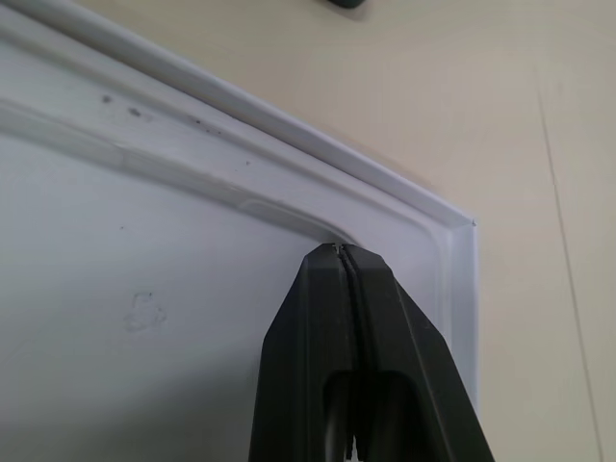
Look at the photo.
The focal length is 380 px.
Q1. What depth would a depth sensor at the camera report for point <330, 34>?
A1. Maybe 12.3 centimeters.

Q2. what is distance of point <293, 220> to the camera
A2. I'd say 9.4 centimeters.

Q3. I want to know how far point <553, 87> is from the camera.
A3. I'd say 23.0 centimeters.

Q4. Quick one: depth of point <168, 179>?
A4. Close to 8.1 centimeters.

Q5. Camera distance of point <131, 156>?
A5. About 7.6 centimeters from the camera.

